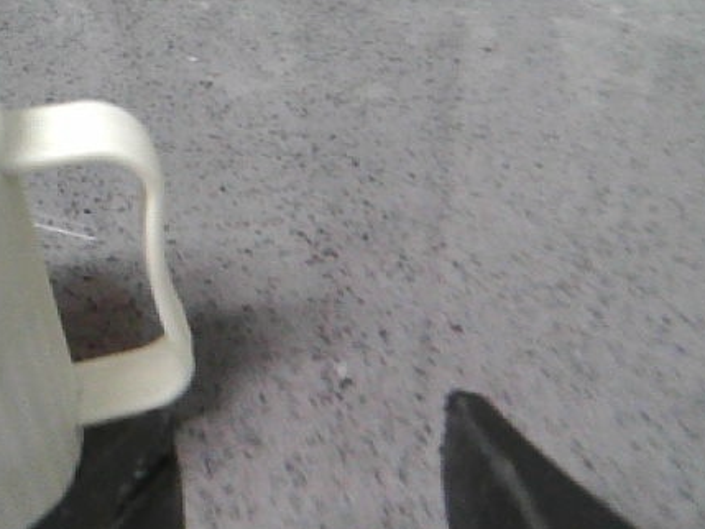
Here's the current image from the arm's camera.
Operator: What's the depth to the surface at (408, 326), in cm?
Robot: 22.7 centimeters
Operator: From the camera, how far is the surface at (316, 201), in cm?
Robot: 26.8 centimeters
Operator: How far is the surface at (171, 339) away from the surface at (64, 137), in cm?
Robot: 5.6 centimeters
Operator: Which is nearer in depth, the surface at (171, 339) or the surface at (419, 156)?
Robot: the surface at (171, 339)
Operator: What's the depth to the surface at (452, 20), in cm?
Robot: 37.0 centimeters
